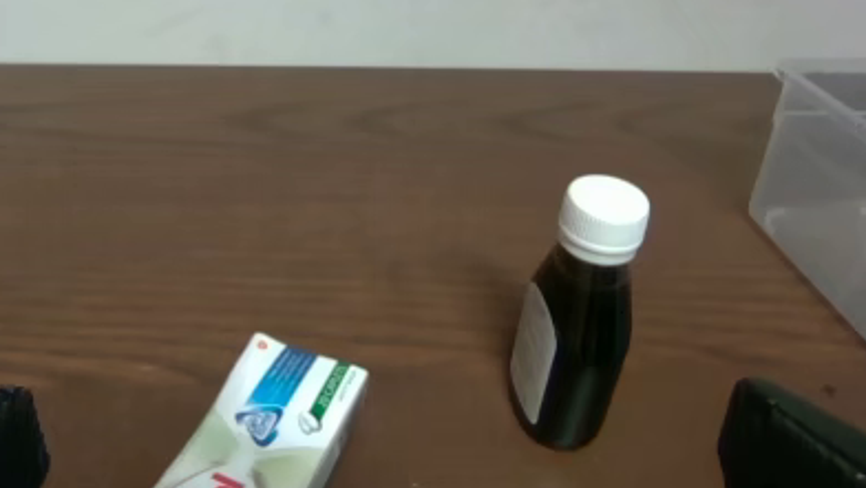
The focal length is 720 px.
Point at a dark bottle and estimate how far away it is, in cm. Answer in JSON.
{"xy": [573, 330], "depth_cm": 26.7}
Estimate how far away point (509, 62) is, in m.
0.633
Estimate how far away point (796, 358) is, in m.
0.347
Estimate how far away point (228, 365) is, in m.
0.329
